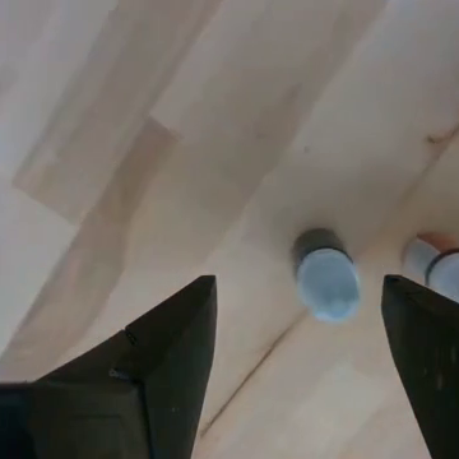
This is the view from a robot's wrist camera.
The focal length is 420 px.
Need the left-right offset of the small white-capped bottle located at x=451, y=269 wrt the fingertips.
Right: 4.3 centimetres
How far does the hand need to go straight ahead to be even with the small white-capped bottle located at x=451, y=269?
1.2 centimetres
